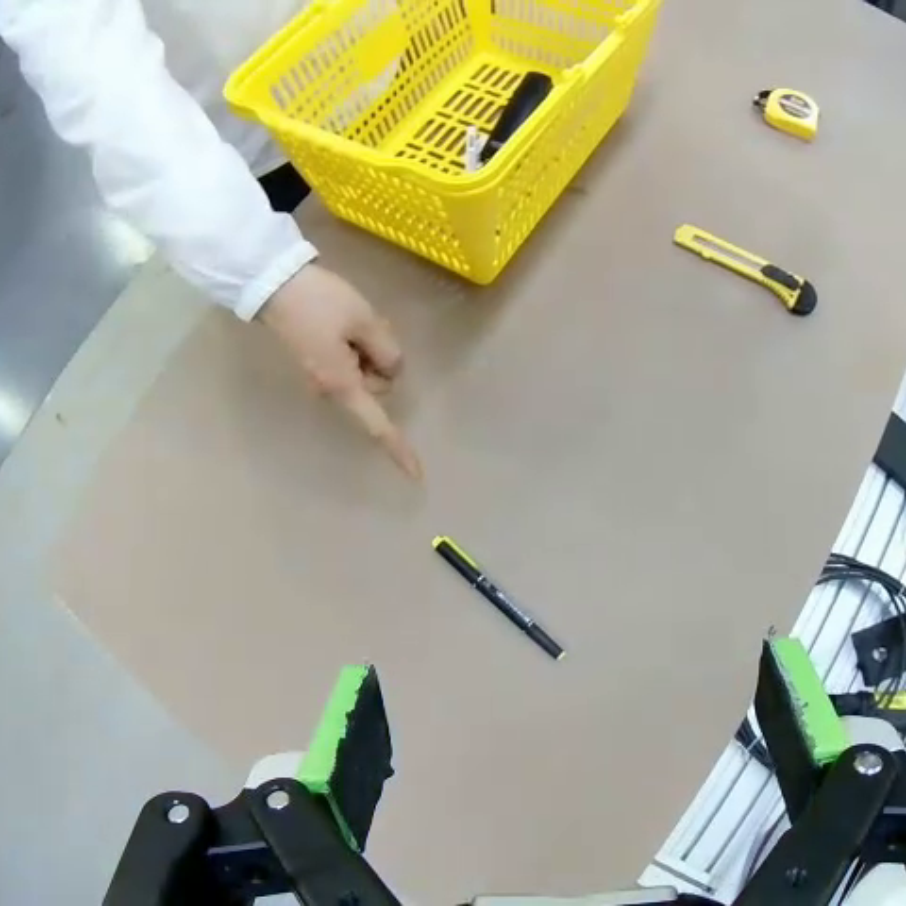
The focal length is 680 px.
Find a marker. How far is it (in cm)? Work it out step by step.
Location: (442, 546)
Edges: (435, 537), (562, 657)
Size in the image = sqrt((562 - 435)^2 + (657 - 537)^2) = 175 px
True size: about 13.3 cm
Depth = focal length * true size / size in the image = 680 * 13.3 / 175 = 51.7 cm
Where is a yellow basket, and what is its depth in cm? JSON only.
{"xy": [367, 89], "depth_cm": 58.0}
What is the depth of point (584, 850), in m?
0.455
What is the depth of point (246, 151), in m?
0.676
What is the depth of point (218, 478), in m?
0.558
